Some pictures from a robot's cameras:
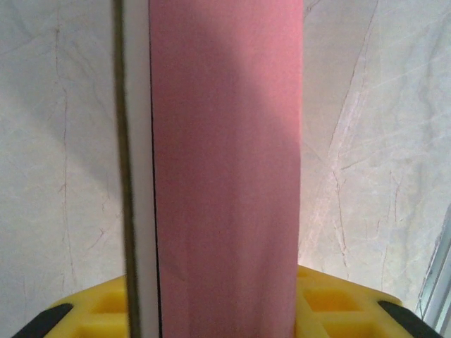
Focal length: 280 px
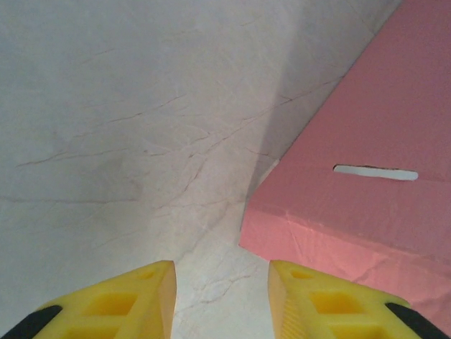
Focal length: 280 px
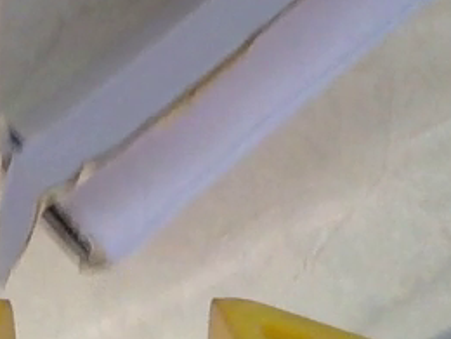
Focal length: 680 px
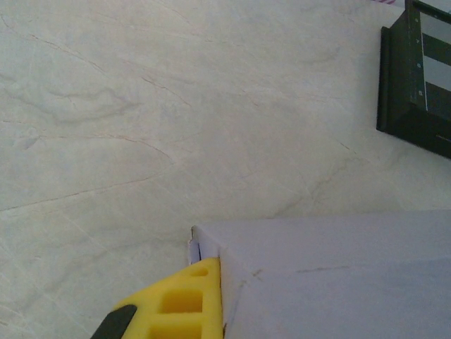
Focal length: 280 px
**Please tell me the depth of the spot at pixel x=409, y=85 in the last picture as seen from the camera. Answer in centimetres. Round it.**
Roughly 25 cm.

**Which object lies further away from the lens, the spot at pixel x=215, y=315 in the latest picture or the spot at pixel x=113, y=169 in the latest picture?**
The farther one is the spot at pixel x=113, y=169 in the latest picture.

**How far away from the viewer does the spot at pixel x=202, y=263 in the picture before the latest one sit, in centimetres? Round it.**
Approximately 30 cm.

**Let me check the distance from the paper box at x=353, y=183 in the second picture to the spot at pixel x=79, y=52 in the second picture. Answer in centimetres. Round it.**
~14 cm

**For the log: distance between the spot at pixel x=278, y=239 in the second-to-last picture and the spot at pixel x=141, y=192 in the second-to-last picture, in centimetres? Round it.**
Just about 18 cm.

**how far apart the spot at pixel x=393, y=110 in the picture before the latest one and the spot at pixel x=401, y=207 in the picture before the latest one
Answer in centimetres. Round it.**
I'd say 4 cm.

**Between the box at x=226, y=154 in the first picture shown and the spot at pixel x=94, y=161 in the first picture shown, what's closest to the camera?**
the box at x=226, y=154 in the first picture shown

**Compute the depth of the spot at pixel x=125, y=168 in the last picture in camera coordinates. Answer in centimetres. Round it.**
It's 20 cm away.

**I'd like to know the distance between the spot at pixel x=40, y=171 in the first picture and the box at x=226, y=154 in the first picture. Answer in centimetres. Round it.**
It's about 17 cm.

